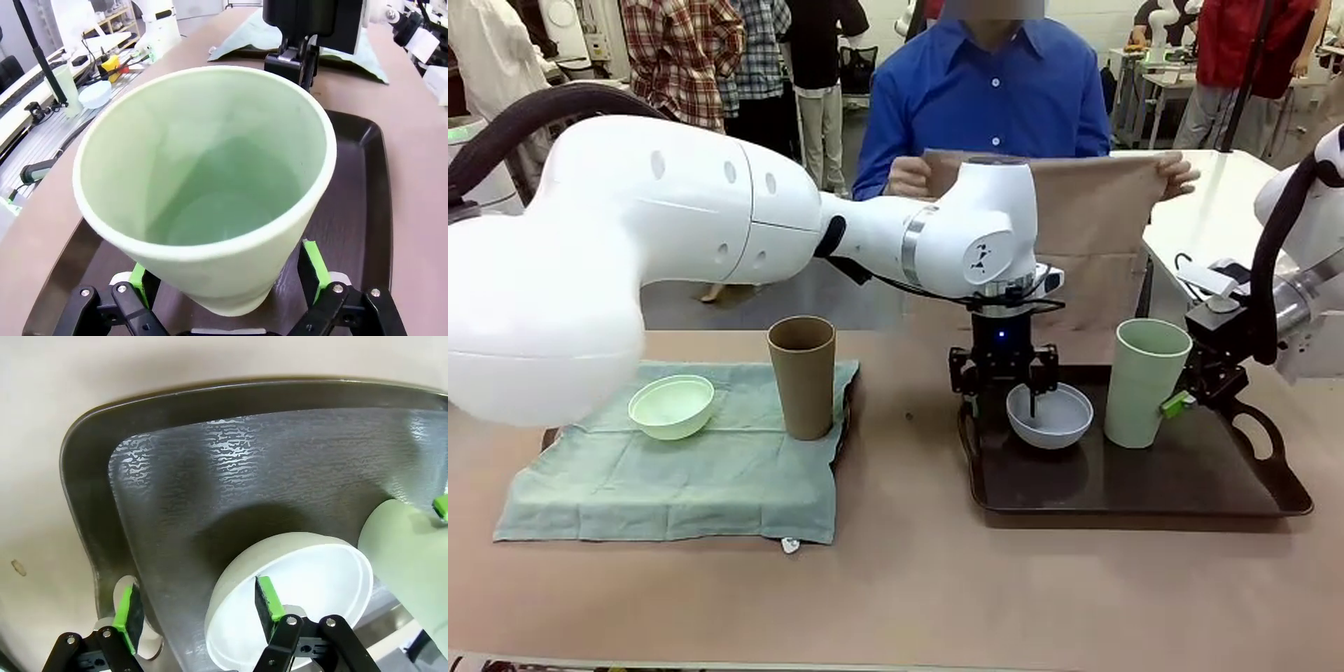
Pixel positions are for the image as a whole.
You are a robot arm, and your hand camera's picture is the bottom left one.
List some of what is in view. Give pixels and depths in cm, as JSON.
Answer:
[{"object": "tray", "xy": [210, 469], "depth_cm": 15.1}, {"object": "pale blue-white bowl", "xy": [316, 581], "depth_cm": 17.4}]

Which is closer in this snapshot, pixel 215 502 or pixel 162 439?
pixel 162 439

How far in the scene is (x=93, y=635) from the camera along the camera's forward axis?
0.095 meters

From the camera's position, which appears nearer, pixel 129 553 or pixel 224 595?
pixel 224 595

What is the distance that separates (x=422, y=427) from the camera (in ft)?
0.562

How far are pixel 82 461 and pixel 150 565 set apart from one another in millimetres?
83

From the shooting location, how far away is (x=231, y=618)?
15.7 centimetres

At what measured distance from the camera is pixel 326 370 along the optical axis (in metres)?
0.144

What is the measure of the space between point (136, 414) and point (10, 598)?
194 millimetres

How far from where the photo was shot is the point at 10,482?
0.129 metres

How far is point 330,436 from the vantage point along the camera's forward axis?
15.8cm

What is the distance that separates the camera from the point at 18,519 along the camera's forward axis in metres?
0.139

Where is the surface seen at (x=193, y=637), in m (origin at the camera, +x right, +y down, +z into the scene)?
(-0.023, 0.112, 0.201)

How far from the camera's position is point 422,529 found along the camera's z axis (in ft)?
0.467

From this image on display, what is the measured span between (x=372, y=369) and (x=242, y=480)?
0.136m

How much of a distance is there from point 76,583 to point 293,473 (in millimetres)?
176

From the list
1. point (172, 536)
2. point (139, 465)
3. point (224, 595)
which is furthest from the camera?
point (172, 536)

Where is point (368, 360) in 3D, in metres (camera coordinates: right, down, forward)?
(0.113, -0.112, 0.145)
